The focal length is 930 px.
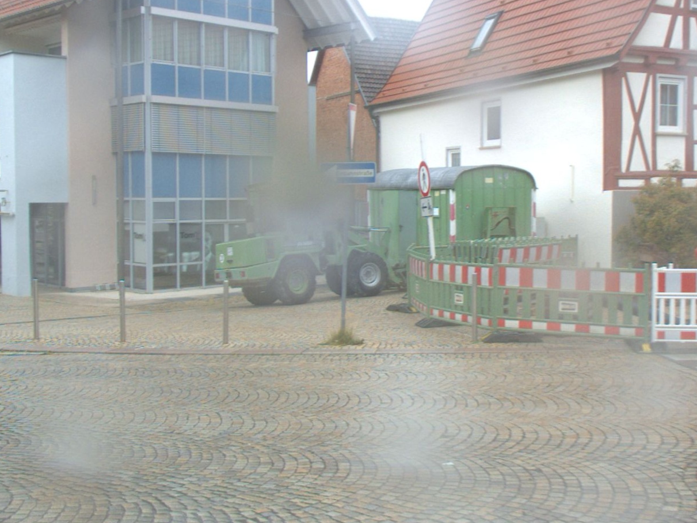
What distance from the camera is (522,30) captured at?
986 inches

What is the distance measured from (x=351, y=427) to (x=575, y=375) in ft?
11.1

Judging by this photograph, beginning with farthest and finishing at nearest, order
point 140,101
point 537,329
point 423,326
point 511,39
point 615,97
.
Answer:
point 140,101
point 511,39
point 615,97
point 423,326
point 537,329

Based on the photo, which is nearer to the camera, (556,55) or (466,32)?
(556,55)

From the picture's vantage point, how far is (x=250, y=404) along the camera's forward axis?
9.37 meters

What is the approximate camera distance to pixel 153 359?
512 inches

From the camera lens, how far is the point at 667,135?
20926 mm

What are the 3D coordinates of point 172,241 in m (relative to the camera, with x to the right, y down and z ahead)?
(-6.95, -0.78, 37.34)

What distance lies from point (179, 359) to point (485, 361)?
422cm

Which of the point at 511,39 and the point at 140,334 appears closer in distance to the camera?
the point at 140,334

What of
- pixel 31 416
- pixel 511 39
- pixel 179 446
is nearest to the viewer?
pixel 179 446

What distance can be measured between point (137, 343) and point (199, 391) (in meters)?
4.35

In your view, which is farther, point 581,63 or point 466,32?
point 466,32

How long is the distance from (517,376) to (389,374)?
151cm

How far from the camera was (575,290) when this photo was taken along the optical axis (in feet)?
40.8

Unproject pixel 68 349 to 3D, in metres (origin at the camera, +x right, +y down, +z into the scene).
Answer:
(-4.12, 1.23, 14.07)

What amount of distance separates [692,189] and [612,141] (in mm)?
2307

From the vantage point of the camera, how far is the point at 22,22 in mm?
32427

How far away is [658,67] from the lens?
20.8 meters

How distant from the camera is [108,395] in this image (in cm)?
1019

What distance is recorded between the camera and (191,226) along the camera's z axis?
37.4 m

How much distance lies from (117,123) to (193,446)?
25.8 meters

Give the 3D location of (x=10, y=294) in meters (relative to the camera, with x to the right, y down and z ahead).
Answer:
(-10.89, 1.00, 30.93)
